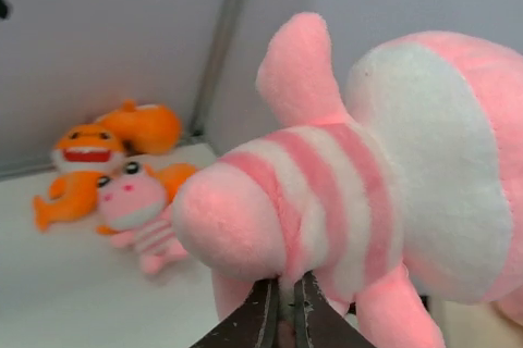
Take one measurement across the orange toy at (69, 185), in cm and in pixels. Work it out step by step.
True span ≈ 21.8 cm
Endpoints: (43, 230), (104, 128)
Span in pixels = √((104 − 43)² + (230 − 128)²) = 119 px
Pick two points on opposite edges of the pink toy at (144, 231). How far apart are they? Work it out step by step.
True span ≈ 18.0 cm
Endpoints: (122, 173), (159, 270)
Span in pixels = √((159 − 122)² + (270 − 173)²) = 104 px
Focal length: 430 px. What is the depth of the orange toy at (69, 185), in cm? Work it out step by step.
Depth = focal length × true span / span in pixels = 430 × 21.8 / 119 = 78.8 cm
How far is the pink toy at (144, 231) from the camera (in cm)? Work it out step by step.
Depth = focal length × true span / span in pixels = 430 × 18.0 / 104 = 74.4 cm
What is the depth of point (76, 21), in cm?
70.7
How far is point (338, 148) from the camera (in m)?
0.146
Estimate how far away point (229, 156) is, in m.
0.139
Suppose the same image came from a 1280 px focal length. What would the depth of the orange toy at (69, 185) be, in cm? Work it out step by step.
Depth = focal length × true span / span in pixels = 1280 × 21.8 / 119 = 234.5 cm
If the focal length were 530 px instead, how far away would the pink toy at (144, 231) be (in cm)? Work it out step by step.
Depth = focal length × true span / span in pixels = 530 × 18.0 / 104 = 91.7 cm
